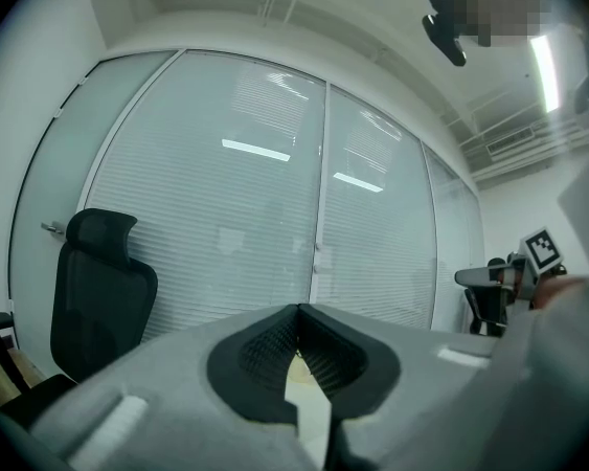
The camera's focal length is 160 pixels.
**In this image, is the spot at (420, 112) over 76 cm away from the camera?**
Yes

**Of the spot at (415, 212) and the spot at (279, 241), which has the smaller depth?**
The spot at (279, 241)

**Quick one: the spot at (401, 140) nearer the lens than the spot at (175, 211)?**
No

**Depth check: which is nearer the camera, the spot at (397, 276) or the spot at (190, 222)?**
The spot at (190, 222)

